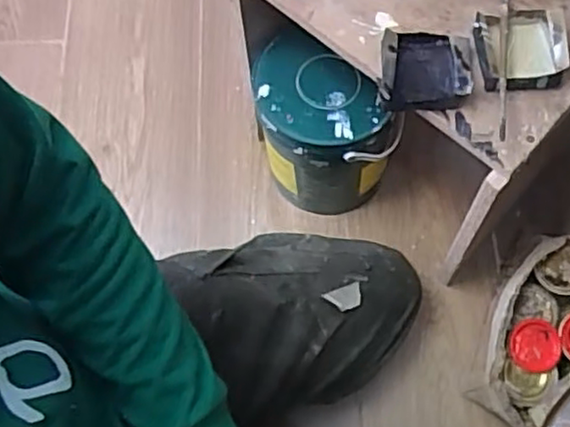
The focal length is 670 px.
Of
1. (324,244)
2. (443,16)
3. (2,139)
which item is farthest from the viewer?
(324,244)

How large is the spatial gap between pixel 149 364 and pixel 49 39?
0.717 m

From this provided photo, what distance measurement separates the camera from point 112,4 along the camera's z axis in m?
1.043

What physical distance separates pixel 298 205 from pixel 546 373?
394 millimetres

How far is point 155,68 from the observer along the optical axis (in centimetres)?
99.9

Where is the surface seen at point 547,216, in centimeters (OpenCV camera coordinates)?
(36.5, 0.3, 89.1)

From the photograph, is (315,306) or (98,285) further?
(315,306)

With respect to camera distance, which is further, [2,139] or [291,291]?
[291,291]

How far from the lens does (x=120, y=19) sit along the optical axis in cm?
103.1

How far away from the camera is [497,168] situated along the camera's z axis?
593mm

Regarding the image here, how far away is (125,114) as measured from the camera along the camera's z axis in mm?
977

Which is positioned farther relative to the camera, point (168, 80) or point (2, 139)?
point (168, 80)

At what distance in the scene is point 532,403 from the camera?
721 millimetres

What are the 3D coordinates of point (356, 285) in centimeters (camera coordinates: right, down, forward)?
(7.7, 7.7, 70.9)

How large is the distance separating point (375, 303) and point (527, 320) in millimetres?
194

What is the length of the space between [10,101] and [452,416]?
65.8 cm

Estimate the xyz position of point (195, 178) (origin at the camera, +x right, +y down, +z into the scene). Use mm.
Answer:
(-123, -48, 953)

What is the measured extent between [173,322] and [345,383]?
1.076 ft

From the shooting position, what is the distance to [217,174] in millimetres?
952

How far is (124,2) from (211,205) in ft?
1.168

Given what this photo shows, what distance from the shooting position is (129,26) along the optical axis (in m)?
1.030

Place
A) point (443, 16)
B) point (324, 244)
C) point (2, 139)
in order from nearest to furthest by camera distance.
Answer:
point (2, 139), point (443, 16), point (324, 244)

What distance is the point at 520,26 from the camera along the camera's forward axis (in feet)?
2.085
